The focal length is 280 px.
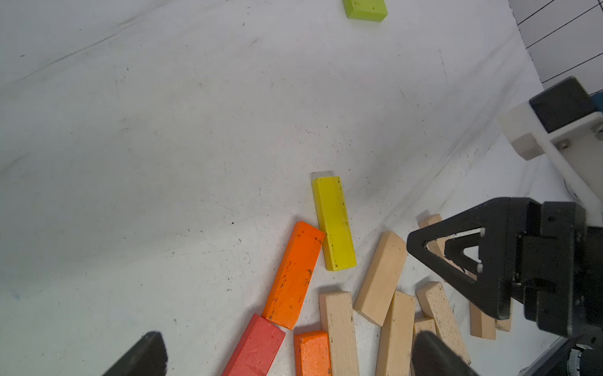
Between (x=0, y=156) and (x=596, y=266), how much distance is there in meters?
0.384

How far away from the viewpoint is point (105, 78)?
0.229m

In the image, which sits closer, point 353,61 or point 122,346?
point 122,346

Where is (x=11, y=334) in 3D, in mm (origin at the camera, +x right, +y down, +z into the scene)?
(-193, 91, 172)

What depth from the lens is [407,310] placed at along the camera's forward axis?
0.303 m

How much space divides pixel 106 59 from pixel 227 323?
24.0cm

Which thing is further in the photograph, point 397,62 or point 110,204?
point 397,62

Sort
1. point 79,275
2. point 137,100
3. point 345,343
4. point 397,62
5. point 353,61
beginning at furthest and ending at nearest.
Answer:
1. point 397,62
2. point 353,61
3. point 345,343
4. point 137,100
5. point 79,275

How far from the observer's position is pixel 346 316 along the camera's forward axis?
0.881 feet

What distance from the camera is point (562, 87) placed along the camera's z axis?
195mm

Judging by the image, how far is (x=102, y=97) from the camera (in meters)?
0.225

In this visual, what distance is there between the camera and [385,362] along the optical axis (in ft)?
0.929

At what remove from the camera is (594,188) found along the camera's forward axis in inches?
7.22

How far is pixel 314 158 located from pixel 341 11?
0.672 feet

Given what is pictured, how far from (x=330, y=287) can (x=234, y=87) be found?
8.44 inches

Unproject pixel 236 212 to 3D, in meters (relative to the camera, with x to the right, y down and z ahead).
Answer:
(-0.061, 0.022, 0.256)

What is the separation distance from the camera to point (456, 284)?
0.199 m

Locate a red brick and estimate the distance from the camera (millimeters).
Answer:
(250, 360), 222 millimeters
